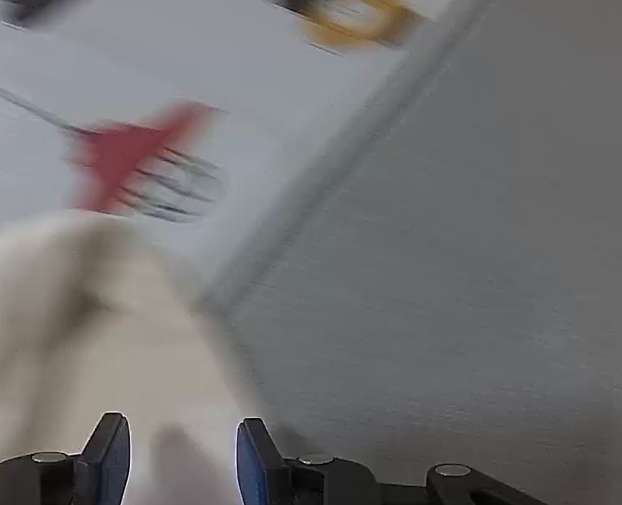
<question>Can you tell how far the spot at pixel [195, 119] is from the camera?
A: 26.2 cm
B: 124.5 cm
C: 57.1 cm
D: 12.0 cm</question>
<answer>A</answer>
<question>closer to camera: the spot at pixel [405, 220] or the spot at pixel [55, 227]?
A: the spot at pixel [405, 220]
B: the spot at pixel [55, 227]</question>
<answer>B</answer>
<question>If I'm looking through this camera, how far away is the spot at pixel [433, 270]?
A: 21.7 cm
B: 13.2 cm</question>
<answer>A</answer>
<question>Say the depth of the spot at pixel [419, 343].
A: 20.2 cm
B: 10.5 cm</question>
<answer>A</answer>
